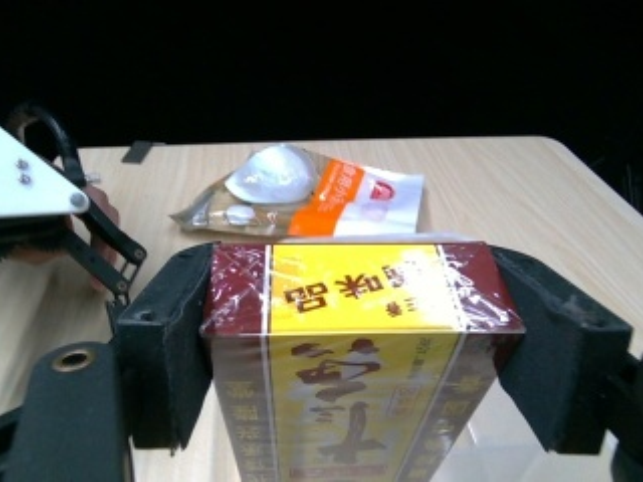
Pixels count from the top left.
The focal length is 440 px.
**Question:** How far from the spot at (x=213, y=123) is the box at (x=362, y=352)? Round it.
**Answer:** approx 80 cm

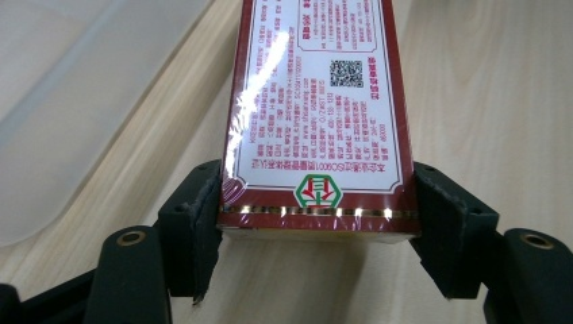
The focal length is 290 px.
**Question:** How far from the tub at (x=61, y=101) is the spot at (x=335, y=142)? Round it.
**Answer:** approx 13 cm

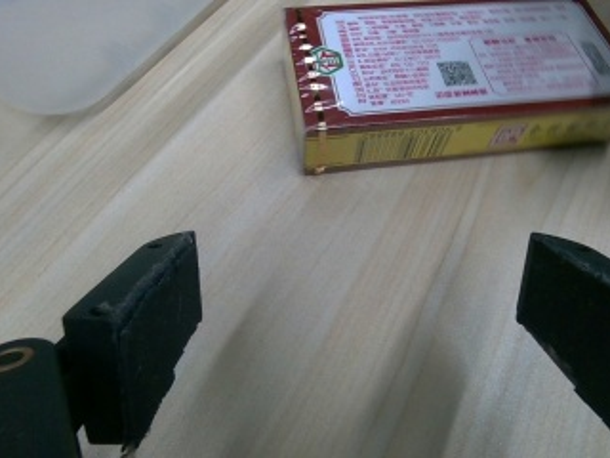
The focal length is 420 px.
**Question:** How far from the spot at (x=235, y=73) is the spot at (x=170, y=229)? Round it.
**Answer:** approx 7 cm

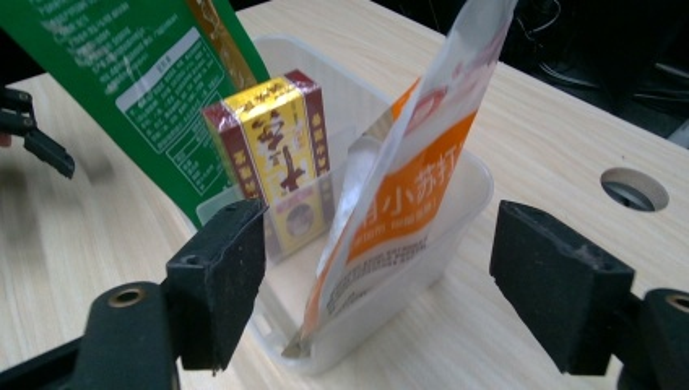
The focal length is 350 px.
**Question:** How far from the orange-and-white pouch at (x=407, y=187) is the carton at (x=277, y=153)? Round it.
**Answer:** approx 9 cm

